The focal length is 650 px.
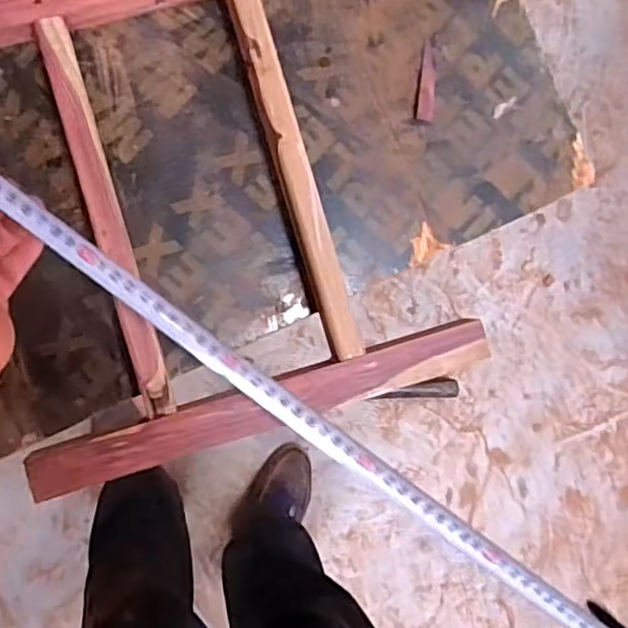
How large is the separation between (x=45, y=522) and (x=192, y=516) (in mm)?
260

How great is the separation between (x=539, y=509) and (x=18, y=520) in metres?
0.956

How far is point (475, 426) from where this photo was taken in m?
1.285

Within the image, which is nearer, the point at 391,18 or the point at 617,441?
the point at 391,18

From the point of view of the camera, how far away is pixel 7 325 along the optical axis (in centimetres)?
33.6

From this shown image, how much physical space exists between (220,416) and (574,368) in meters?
1.041

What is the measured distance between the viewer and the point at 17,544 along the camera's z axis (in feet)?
3.669

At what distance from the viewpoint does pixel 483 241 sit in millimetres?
1270

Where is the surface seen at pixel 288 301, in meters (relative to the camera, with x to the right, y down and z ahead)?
(-0.020, -0.010, 0.482)

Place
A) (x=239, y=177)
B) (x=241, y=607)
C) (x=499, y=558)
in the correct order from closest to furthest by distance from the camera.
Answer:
(x=499, y=558), (x=239, y=177), (x=241, y=607)

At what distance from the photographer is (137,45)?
1.492 ft

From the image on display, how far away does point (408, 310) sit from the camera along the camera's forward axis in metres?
1.251

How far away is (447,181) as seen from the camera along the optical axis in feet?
1.657

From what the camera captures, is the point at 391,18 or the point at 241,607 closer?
the point at 391,18

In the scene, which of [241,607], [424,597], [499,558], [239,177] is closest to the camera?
[499,558]

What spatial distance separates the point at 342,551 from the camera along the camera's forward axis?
4.060 feet

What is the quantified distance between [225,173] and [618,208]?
107.0cm

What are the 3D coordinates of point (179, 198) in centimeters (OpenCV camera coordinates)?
(-9.9, -8.5, 46.6)

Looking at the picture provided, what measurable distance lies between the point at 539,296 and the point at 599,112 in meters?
0.375

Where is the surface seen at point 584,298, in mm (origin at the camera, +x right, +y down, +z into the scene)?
(512, -34, 1322)

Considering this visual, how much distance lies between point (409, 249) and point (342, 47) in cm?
16.1

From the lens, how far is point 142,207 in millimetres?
460

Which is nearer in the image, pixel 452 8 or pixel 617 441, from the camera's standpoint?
pixel 452 8
